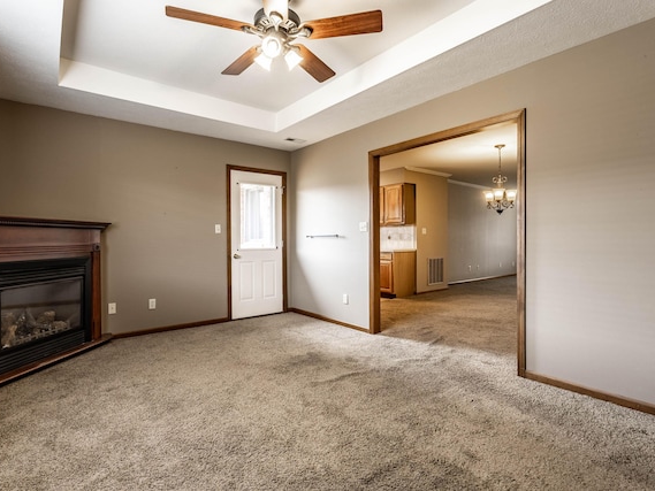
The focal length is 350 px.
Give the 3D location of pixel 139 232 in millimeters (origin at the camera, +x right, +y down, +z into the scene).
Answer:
(-2184, -147, 4040)

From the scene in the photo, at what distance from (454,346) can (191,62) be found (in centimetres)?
368

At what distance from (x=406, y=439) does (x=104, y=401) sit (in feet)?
6.47

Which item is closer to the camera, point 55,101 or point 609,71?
point 609,71

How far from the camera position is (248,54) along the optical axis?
2467mm

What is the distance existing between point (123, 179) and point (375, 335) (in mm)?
3368

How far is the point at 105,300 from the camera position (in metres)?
3.81

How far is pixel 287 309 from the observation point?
533 centimetres

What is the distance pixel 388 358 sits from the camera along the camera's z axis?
327cm

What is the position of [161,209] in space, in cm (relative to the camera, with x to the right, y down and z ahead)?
(-200, -43, 420)

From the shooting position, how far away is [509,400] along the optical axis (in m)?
2.43

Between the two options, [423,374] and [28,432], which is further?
[423,374]

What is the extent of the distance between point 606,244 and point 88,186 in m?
4.65

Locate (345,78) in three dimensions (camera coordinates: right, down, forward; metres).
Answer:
(0.17, -1.60, 3.42)

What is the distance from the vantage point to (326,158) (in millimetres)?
4776

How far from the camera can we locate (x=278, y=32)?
2.27m

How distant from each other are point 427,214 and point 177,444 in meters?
6.63

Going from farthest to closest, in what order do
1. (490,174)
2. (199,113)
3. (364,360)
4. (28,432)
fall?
(490,174) > (199,113) > (364,360) > (28,432)

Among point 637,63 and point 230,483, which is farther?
point 637,63

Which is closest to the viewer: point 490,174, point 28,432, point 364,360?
point 28,432

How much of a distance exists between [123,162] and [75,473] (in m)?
3.27

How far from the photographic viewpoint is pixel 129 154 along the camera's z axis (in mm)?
3974

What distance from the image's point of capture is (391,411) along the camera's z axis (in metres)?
2.26
